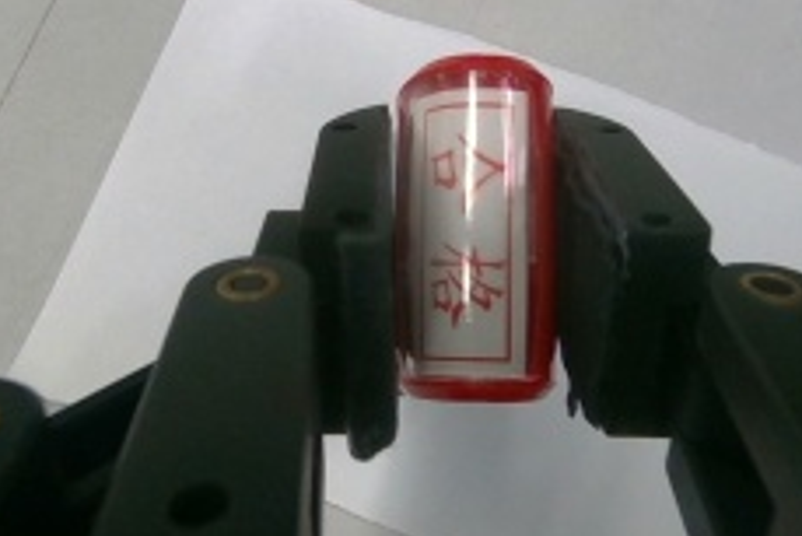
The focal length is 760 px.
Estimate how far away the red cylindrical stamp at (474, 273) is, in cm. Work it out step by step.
Actual span ~ 4.7 cm
Edge pixels: (474, 54), (474, 401)
Apparent span = 401 - 54 = 347 px
Distance = focal length * actual span / apparent span = 760 * 4.7 / 347 = 10.3 cm
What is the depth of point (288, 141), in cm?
16.7
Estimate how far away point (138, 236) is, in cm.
16.3
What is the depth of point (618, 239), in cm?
8.3
